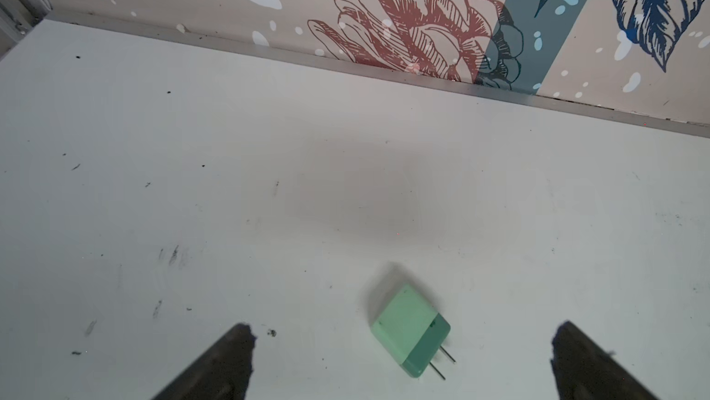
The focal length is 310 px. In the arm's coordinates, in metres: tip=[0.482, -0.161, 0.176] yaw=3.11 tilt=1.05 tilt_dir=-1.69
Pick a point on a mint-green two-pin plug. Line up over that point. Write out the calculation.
Mint-green two-pin plug: at (410, 329)
Spot straight below the gripper: (362, 363)
Error right in the image ≈ 0.031 m
Error up in the image ≈ 0.018 m
Image right, in the arm's axes = (cos(yaw), sin(yaw)) = (cos(3.11), sin(3.11)) = (-1.000, 0.032)
Image up, in the arm's axes = (-sin(yaw), cos(yaw)) = (-0.032, -1.000)
Move = error right × image right + error up × image up = 0.031 × (-1.000, 0.032) + 0.018 × (-0.032, -1.000) = (-0.032, -0.017) m
Goal = tip + move = (0.482, -0.161) + (-0.032, -0.017) = (0.450, -0.178) m
Distance to move = √((-0.032)² + (-0.017)²) = 0.036 m
Lined up already (within 0.02 m)? 0.036 ≥ 0.02, so no
